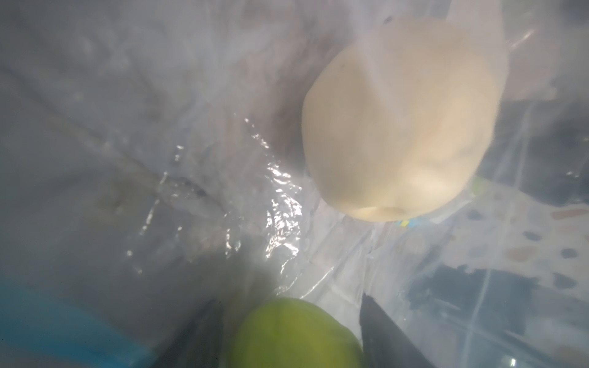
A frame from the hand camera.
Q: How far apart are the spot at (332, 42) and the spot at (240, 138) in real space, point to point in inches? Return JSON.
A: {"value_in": 2.9}
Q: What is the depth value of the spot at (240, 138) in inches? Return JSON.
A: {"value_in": 3.4}
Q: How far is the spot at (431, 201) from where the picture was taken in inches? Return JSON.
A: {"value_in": 3.1}
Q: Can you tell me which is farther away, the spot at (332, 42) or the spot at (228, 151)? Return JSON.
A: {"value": "spot at (332, 42)"}
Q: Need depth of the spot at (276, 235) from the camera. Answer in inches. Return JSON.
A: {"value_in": 4.4}
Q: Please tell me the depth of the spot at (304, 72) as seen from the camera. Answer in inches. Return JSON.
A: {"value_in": 4.1}
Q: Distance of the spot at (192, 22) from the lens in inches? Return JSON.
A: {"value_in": 2.6}
